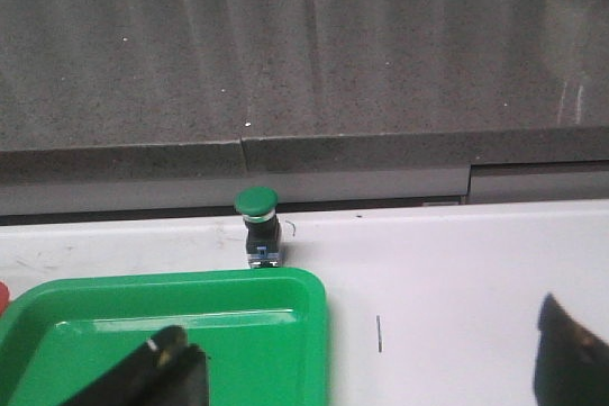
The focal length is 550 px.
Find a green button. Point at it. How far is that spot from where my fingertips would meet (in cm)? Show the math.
Where the fingertips would meet: at (369, 361), depth ≈ 11.7 cm
Green button: at (257, 200), depth ≈ 48.7 cm
Forward = object depth - fingertip depth = 48.7 - 11.7 = 37.0 cm
Right of the fingertips ≈ -8.8 cm
Down from the fingertips ≈ -4.0 cm
Straight-line distance = √(forward² + right² + down²) = √(37.0² + (-8.8)² + (-4.0)²) = 38.2 cm
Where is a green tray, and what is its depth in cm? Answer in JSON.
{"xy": [257, 321], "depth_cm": 47.3}
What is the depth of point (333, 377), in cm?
42.7
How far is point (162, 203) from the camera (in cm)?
58.5
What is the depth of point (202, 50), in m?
0.714
